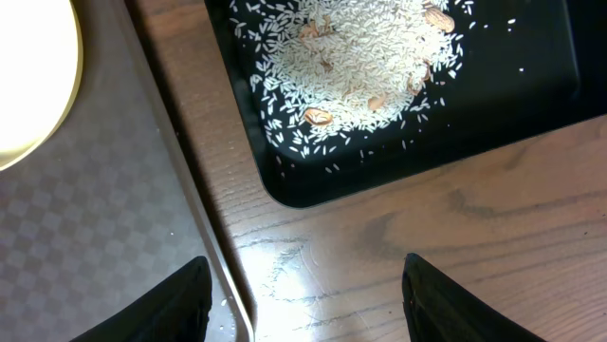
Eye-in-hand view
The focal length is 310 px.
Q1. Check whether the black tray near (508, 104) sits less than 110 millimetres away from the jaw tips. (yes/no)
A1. No

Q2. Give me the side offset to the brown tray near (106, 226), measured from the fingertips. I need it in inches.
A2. Left by 6 inches

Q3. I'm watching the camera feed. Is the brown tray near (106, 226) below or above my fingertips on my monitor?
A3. Above

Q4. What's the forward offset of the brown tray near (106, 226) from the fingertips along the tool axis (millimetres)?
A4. 118 millimetres

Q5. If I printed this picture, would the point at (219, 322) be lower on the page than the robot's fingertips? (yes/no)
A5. Yes

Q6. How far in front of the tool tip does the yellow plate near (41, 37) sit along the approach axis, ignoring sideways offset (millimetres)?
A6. 157 millimetres

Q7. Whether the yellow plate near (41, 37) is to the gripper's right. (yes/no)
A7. No

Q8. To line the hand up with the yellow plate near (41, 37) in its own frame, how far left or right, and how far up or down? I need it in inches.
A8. Left by 7 inches, up by 3 inches

